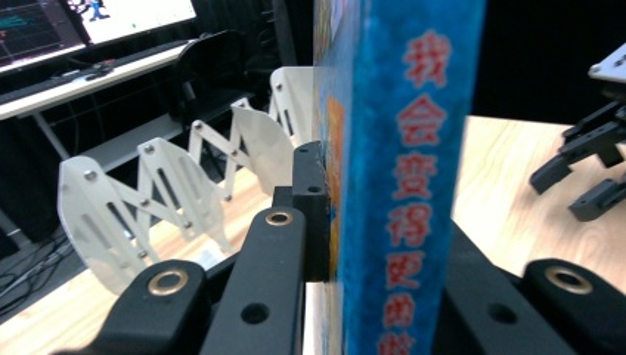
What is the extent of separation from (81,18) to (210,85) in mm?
715

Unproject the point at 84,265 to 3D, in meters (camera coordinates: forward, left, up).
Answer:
(1.463, 1.046, -0.409)

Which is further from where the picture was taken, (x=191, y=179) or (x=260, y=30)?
(x=260, y=30)

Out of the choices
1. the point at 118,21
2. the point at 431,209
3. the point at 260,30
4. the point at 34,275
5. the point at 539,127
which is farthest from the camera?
the point at 260,30

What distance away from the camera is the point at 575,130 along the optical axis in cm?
32.8

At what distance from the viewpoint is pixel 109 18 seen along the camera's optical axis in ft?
5.42

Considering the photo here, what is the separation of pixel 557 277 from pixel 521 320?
0.057ft

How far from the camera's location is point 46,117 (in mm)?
1622

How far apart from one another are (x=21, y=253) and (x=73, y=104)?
821 mm

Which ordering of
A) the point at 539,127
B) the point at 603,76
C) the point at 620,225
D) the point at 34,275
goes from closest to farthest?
the point at 603,76 < the point at 620,225 < the point at 539,127 < the point at 34,275

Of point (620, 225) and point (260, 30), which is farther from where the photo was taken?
point (260, 30)

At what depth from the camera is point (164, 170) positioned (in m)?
0.34

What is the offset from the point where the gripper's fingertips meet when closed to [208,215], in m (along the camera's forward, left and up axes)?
(0.228, 0.120, -0.034)

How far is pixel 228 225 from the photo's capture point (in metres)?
0.44

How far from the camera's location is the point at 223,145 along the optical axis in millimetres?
397

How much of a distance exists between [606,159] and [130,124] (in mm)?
2161

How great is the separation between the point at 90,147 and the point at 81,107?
22.4cm

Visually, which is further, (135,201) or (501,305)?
(135,201)

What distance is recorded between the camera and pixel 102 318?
0.34m

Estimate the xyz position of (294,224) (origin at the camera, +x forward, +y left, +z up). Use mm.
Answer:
(76, 4, -11)

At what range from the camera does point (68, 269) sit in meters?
1.46

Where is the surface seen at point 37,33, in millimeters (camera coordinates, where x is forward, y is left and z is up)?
(1480, 1276, 668)

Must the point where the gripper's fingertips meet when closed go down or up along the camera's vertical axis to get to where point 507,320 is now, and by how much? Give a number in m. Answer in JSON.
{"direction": "down", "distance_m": 0.017}

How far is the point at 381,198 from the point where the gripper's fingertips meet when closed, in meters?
0.07

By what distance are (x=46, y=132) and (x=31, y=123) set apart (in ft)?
0.59

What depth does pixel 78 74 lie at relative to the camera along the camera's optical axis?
1.52m

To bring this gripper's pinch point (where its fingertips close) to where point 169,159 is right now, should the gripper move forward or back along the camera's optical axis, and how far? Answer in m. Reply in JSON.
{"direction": "forward", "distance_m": 0.228}
